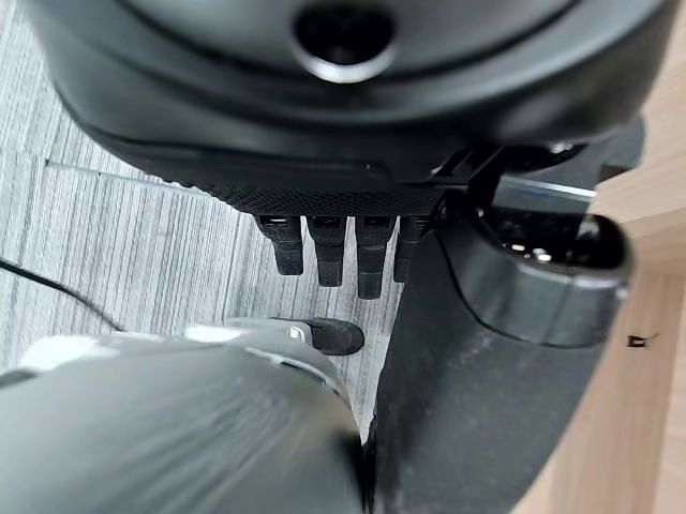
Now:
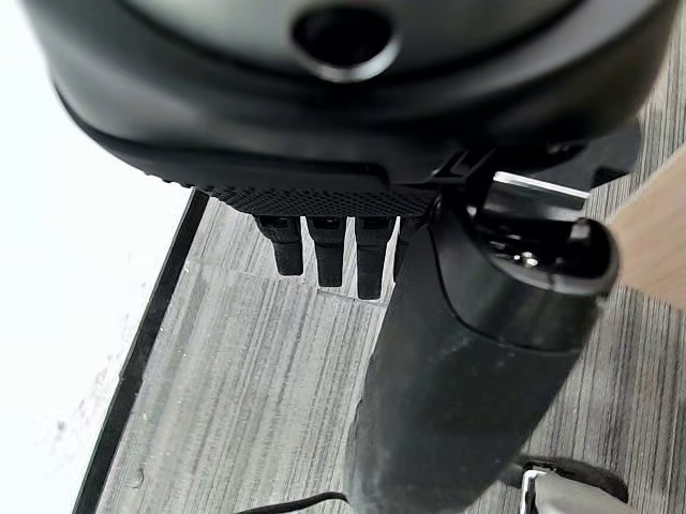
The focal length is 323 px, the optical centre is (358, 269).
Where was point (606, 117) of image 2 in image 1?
on the gripper
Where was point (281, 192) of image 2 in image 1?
on the gripper
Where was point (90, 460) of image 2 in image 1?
out of view
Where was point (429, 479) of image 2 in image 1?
on the gripper
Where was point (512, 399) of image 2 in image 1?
on the gripper
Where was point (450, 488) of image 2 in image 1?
on the gripper
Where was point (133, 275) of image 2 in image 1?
out of view
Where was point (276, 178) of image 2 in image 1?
on the gripper
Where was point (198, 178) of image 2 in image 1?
on the gripper
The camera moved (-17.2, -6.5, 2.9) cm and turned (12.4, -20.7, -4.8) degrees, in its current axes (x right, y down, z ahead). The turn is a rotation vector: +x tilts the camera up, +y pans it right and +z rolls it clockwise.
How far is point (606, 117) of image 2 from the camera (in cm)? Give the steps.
Match in image 1: it moves with the camera, so can't triangulate
Depth by eye ≈ 4.8 cm
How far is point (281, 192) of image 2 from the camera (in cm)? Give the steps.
Match in image 1: it moves with the camera, so can't triangulate
Depth by eye ≈ 7.6 cm
